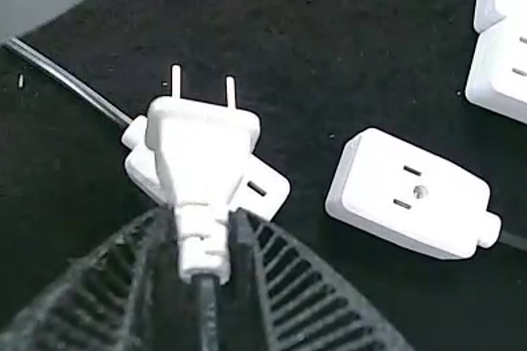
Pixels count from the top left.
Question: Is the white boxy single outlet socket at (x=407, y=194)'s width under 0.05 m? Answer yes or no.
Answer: yes

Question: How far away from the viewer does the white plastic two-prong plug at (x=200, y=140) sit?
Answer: 12.7 cm

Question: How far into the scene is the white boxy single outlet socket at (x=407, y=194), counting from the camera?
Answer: 19.7 cm

